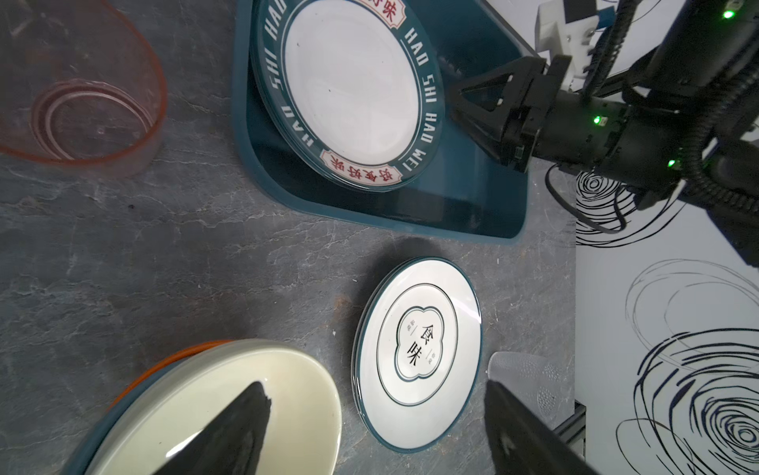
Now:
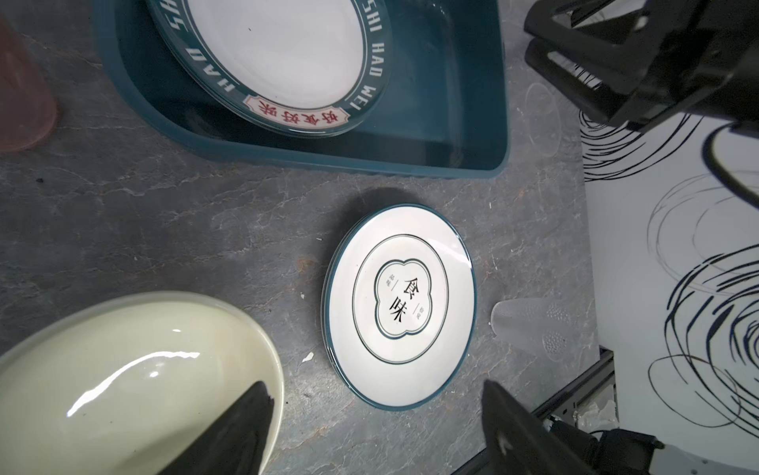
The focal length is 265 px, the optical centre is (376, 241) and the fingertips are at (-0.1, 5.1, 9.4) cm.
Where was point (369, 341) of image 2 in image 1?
[386, 381]
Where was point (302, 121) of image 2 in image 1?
[363, 177]
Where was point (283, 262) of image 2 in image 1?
[322, 300]
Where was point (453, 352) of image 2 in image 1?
[456, 399]
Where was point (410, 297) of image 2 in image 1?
[425, 342]
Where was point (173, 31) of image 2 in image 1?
[273, 90]
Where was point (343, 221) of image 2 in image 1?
[377, 266]
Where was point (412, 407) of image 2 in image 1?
[416, 450]
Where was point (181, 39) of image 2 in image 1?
[278, 97]
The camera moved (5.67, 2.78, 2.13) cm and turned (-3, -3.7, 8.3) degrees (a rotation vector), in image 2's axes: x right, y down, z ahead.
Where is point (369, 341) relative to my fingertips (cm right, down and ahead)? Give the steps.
Same point in image 1: (386, 381)
Lens distortion: small
Corrected for the turn = (386, 381) rotated by (3, 3.7, -8.3) degrees = (421, 361)
Parallax in x = 421 − 369 = 52 px
Pixels from centre = 421 − 376 = 45 px
Depth = (focal length × move right − pixels from centre × move ahead) ÷ parallax = (265 × 5.67 − 45 × 2.13) ÷ 52 = (1502.55 − 95.85) ÷ 52 = 1406.7 ÷ 52 = 27.1 cm
Right of the camera ≈ -0.7 cm
Down from the camera ≈ 9.5 cm
From the fingertips = (right, down, depth) − fingertips = (-0.7, 9.5, 27.1) − (-0.1, 5.1, 9.4) = (-0.6, 4.4, 17.7) cm
Between the fingers? no
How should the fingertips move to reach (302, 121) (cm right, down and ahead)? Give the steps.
Same point in image 1: (363, 177)
Lens distortion: small
Corrected for the turn = (363, 177) rotated by (3, 3.7, -8.3) degrees = (370, 164)
Parallax in x = 370 − 302 = 68 px
Pixels from centre = 370 − 376 = -6 px
Depth = (focal length × move right − pixels from centre × move ahead) ÷ parallax = (265 × 5.67 − (-6) × 2.13) ÷ 68 = (1502.55 − (-12.78)) ÷ 68 = 1515.33 ÷ 68 = 22.3 cm
Right of the camera ≈ -6.2 cm
Down from the camera ≈ -9.4 cm
From the fingertips = (right, down, depth) − fingertips = (-6.2, -9.4, 22.3) − (-0.1, 5.1, 9.4) = (-6.1, -14.5, 12.9) cm
Between the fingers? no
